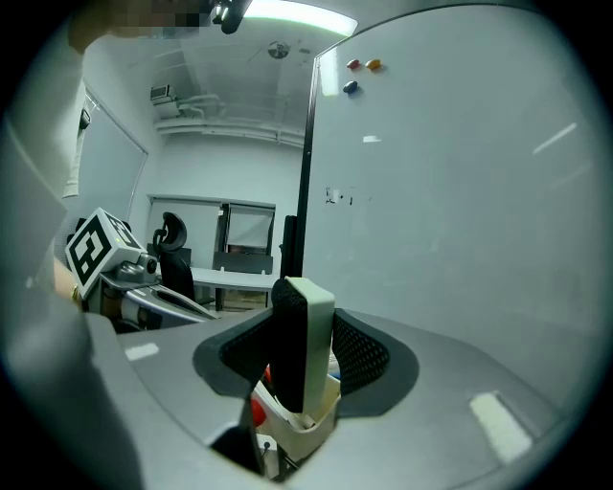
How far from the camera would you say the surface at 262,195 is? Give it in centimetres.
Depth: 208.8 centimetres.
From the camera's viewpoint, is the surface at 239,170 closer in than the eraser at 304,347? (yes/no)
no
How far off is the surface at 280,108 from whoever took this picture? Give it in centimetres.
Depth: 189.1 centimetres.
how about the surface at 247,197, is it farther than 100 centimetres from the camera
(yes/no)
yes
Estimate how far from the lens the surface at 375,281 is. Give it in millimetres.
Looks like 141 millimetres.
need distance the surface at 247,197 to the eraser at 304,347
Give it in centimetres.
Roughly 227.4 centimetres.
